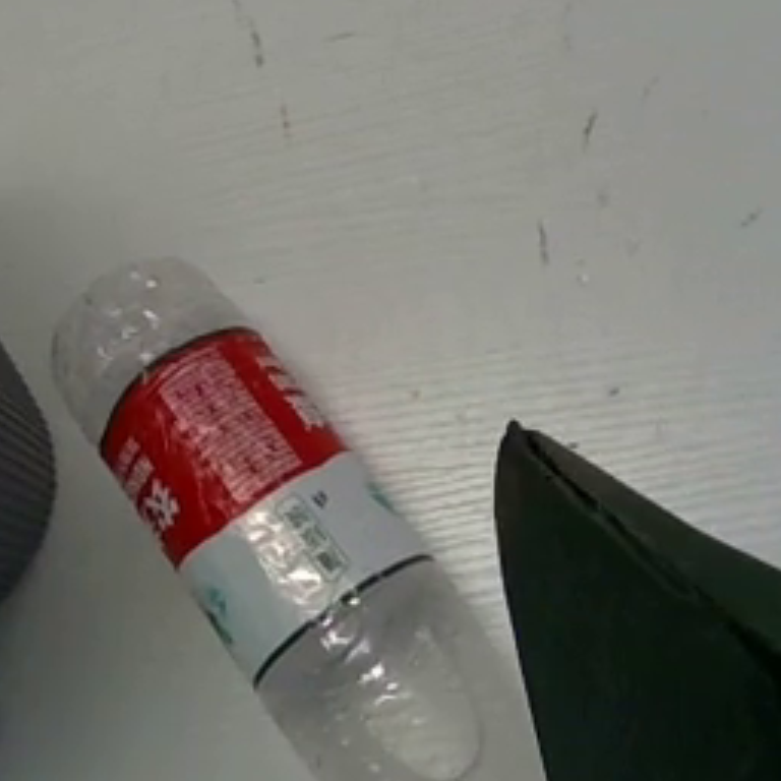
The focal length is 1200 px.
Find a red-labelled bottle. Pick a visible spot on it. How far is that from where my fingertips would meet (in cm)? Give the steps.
Where the fingertips would meet: pixel (172, 456), depth ≈ 14.9 cm
Red-labelled bottle: pixel (269, 550), depth ≈ 32.3 cm
Ahead = object depth − fingertip depth = 32.3 − 14.9 = 17.4 cm
Right of the fingertips ≈ 1.9 cm
Down from the fingertips ≈ 4.5 cm
Straight-line distance = √(ahead² + right² + down²) = √(17.4² + 1.9² + 4.5²) = 18.1 cm
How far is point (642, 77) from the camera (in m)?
0.401
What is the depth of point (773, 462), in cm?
35.0
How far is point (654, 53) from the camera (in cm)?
40.3
